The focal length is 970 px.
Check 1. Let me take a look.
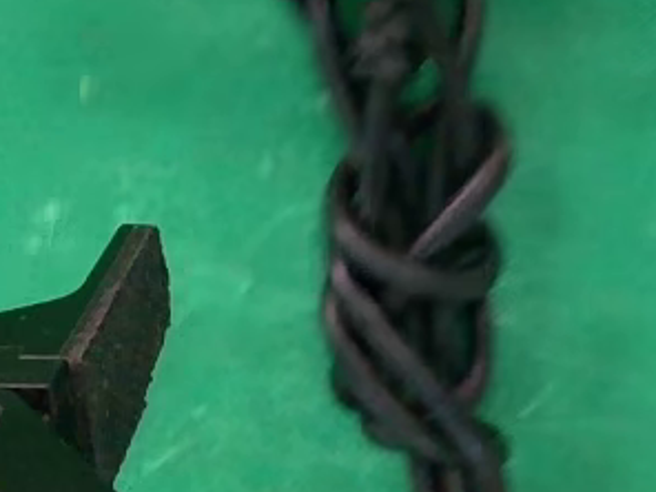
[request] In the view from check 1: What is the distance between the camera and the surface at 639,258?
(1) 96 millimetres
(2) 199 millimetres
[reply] 2
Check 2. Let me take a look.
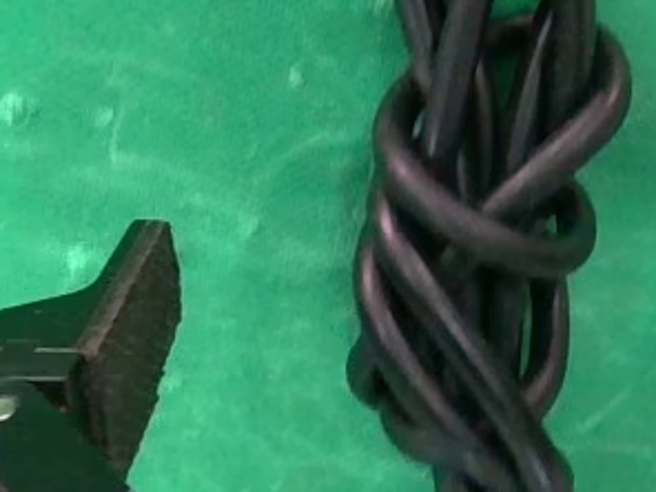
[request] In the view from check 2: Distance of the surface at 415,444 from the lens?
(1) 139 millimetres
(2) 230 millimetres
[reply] 1
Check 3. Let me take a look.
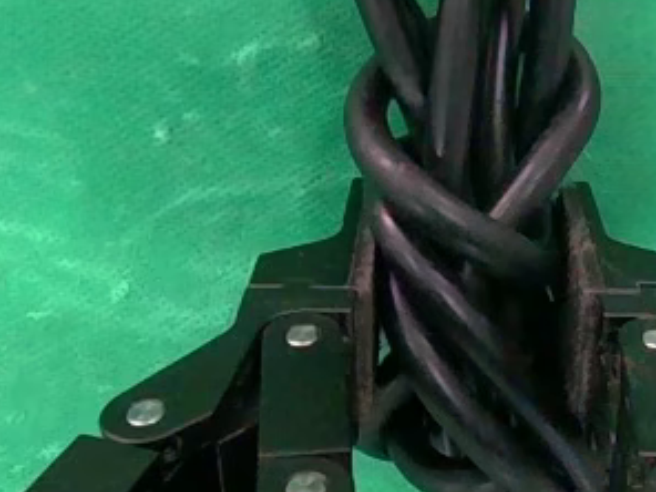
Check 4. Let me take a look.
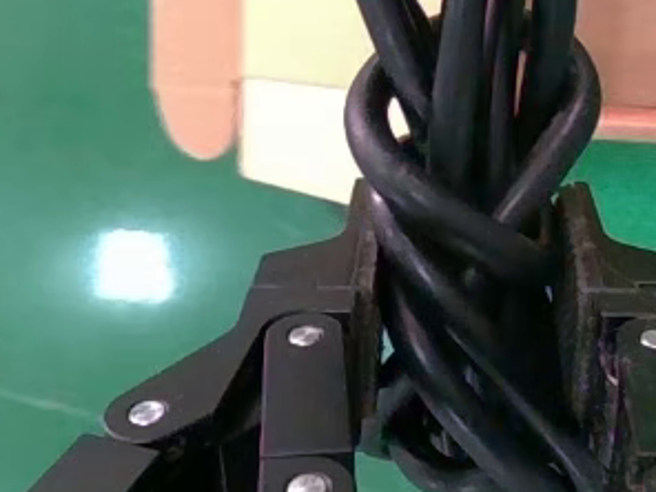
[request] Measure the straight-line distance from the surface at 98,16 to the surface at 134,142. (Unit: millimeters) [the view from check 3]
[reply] 19 millimetres.
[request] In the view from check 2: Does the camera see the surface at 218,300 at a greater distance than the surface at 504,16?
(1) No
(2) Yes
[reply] 2
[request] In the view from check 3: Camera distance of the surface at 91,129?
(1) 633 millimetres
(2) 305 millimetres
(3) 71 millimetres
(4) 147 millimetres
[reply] 4
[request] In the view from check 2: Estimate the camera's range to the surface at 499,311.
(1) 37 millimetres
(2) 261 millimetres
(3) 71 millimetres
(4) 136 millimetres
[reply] 4
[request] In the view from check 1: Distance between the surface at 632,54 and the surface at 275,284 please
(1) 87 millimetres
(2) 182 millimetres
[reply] 1
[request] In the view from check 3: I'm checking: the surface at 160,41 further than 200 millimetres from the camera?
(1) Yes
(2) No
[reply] 2
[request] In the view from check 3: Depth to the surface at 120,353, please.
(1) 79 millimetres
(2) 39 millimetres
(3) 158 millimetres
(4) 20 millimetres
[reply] 3
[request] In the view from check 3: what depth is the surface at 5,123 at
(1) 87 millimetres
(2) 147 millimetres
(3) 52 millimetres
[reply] 2
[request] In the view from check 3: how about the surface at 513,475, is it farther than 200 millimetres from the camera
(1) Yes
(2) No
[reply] 2
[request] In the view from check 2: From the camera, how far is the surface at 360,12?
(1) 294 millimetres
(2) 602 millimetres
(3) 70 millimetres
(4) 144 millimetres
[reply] 4
